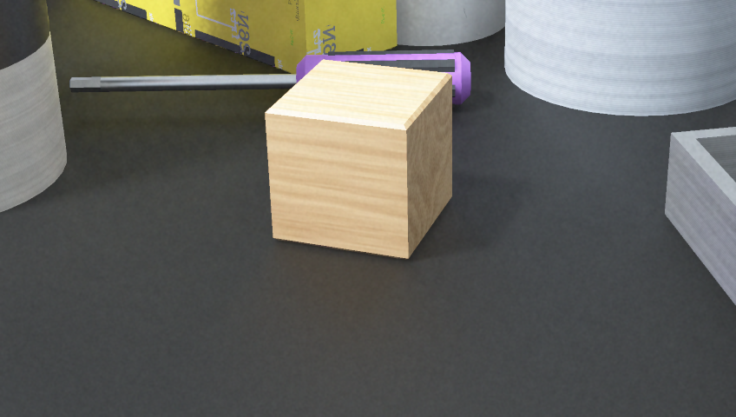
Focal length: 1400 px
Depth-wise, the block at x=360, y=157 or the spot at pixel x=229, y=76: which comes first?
The block at x=360, y=157
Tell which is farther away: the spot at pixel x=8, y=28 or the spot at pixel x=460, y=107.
The spot at pixel x=460, y=107
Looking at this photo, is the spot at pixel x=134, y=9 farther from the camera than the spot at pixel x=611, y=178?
Yes
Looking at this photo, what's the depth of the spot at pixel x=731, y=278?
334 millimetres
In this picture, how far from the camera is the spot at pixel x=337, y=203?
356 millimetres
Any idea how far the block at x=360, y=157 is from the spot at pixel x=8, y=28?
104 millimetres
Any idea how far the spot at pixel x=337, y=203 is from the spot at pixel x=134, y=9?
208 millimetres
